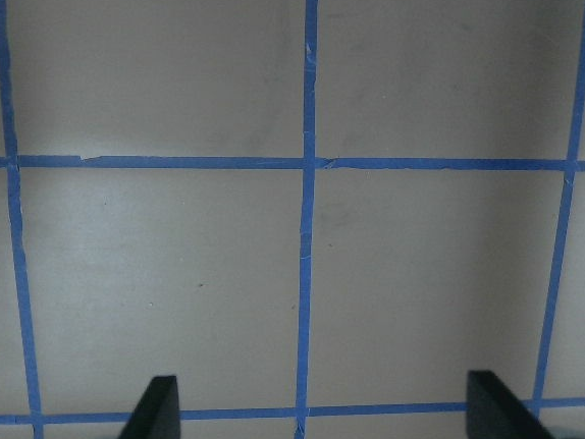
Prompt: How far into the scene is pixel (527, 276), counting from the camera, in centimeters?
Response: Somewhere near 45.6 cm.

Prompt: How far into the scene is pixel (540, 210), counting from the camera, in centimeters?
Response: Somewhere near 44.3 cm.

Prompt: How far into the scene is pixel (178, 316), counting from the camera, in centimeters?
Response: Somewhere near 43.4 cm.

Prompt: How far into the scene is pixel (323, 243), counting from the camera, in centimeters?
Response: Somewhere near 43.2 cm.

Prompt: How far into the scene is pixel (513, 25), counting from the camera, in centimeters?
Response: Somewhere near 40.5 cm.

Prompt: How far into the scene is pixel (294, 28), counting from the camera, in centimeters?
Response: Somewhere near 39.0 cm.

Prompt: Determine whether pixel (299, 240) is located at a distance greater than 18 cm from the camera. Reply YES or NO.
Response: YES

